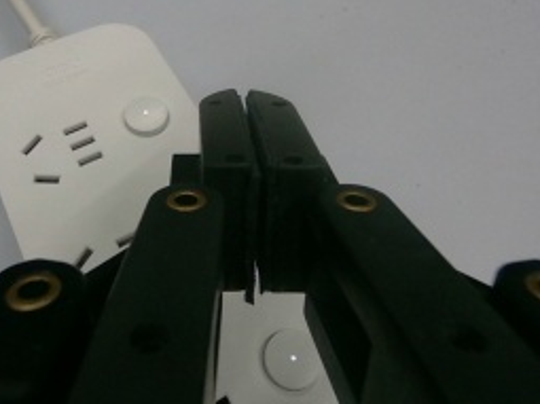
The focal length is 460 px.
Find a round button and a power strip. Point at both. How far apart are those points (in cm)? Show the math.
Round button: pixel (145, 115), depth ≈ 14.8 cm
Power strip: pixel (83, 111), depth ≈ 15.0 cm
Difference across the image ≈ 2.0 cm
Depth difference = 15.0 − 14.8 = 0.2 cm
Straight-line distance = √(difference across the image² + depth difference²) = √(2.0² + 0.2²) = 2.0 cm
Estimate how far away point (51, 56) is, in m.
0.161
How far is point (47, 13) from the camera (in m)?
0.224
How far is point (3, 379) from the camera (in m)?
0.048
